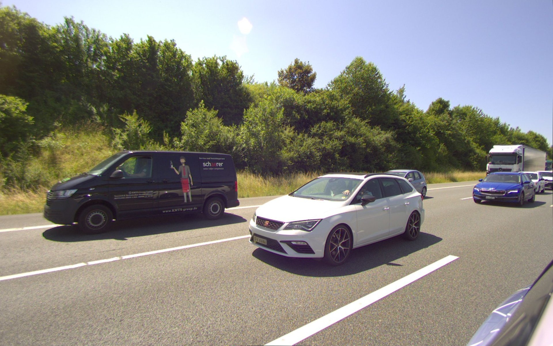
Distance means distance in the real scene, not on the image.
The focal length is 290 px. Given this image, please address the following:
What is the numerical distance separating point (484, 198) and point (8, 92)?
86.0 ft

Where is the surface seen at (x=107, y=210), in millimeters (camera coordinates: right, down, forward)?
(-3808, 892, 6590)

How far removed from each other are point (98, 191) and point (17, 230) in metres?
2.27

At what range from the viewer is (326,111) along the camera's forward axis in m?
29.0

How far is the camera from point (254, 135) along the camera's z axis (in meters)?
20.8

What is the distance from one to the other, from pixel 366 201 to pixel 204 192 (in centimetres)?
476

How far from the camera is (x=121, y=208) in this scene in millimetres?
6763

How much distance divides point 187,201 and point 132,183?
146 cm

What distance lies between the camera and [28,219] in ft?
26.6

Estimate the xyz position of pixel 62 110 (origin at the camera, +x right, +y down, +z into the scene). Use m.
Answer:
(-13.63, -3.70, 18.50)

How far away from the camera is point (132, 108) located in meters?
21.3

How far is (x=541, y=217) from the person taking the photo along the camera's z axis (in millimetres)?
9391

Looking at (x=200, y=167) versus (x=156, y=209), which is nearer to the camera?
(x=156, y=209)

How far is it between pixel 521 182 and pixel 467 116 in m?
61.1

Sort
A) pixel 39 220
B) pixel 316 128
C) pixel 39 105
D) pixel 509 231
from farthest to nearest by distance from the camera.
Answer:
pixel 316 128 > pixel 39 105 > pixel 39 220 > pixel 509 231

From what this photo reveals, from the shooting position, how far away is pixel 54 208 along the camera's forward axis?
244 inches

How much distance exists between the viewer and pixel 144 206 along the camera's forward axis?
7083 millimetres

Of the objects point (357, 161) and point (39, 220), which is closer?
point (39, 220)

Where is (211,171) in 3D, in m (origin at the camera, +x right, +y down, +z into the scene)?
(-1.78, 0.05, 8.31)

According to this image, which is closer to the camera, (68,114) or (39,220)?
(39,220)

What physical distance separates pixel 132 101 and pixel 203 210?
53.3ft

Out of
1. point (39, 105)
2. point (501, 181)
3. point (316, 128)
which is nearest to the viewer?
point (501, 181)

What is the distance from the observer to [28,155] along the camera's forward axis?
46.7 feet
